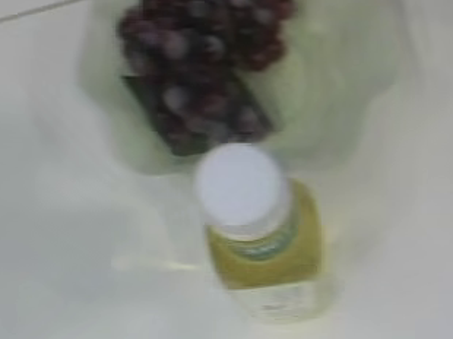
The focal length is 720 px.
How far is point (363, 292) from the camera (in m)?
0.492
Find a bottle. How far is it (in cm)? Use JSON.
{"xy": [263, 225], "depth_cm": 31.1}
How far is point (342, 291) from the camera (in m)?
0.494
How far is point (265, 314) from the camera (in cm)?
45.6
